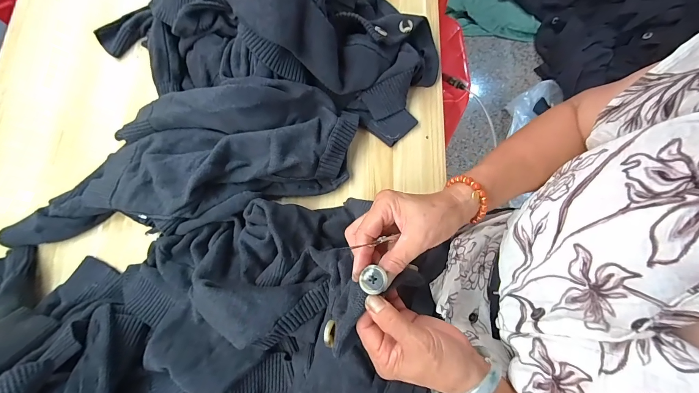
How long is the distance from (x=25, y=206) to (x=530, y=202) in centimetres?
89.2

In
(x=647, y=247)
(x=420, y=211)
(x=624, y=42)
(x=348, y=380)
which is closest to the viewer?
(x=647, y=247)

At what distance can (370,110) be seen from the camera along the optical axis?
629mm

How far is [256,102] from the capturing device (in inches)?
21.08

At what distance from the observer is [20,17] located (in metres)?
0.737

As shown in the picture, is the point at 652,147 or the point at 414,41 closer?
the point at 652,147

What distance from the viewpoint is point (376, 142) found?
2.061 ft

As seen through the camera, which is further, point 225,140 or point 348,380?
point 225,140

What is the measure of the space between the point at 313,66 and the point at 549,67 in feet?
4.563

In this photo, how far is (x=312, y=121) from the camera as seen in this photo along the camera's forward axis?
56.7 cm

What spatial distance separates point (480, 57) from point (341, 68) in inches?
45.90

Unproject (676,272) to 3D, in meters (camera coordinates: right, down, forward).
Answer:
(0.196, 0.046, 0.179)

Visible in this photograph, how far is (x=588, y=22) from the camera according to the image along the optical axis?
1.368 m

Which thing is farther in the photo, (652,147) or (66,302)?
(66,302)

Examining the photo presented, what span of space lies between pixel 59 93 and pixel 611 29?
6.424 feet

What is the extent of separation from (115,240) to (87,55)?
0.423 metres

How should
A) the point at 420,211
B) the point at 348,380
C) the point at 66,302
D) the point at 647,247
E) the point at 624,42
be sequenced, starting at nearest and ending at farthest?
1. the point at 647,247
2. the point at 420,211
3. the point at 348,380
4. the point at 66,302
5. the point at 624,42

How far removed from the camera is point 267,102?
54.4 centimetres

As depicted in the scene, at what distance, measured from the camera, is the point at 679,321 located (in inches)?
6.46

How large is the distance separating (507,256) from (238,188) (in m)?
0.444

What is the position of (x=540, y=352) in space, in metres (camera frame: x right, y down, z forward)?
(0.156, 0.128, 0.244)

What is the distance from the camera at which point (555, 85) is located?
137.9 cm

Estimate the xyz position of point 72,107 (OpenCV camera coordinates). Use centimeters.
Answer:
(-61.3, -19.6, 66.0)
